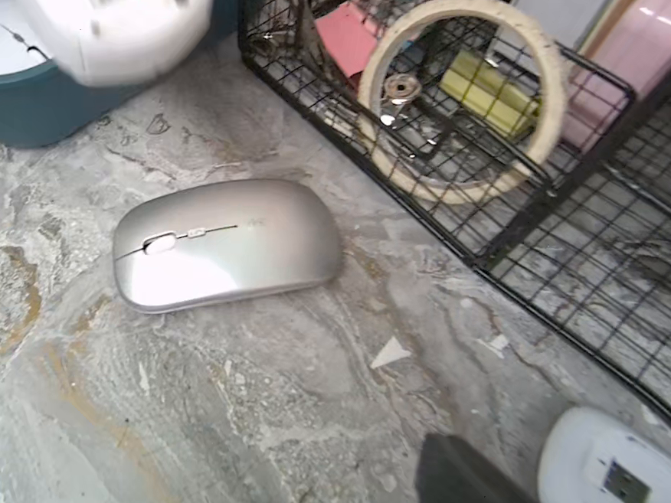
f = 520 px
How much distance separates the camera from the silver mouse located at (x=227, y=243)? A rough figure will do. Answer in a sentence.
From where the picture was taken, the silver mouse located at (x=227, y=243) is about 24 cm away.
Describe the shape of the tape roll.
It is a round ring with a wide open centre.
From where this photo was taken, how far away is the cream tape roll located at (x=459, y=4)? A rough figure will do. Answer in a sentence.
From where the picture was taken, the cream tape roll located at (x=459, y=4) is about 26 cm away.
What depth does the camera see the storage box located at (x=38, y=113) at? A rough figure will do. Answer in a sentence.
The depth at the storage box located at (x=38, y=113) is 24 cm.
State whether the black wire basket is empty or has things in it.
The black wire basket has several things in it.
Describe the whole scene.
A silver computer mouse lies on a grey marbled surface. Behind it is a black wire basket holding assorted items, with a cream ring-shaped roll at its side. Parts of white objects and a teal container show at the edges of the view.
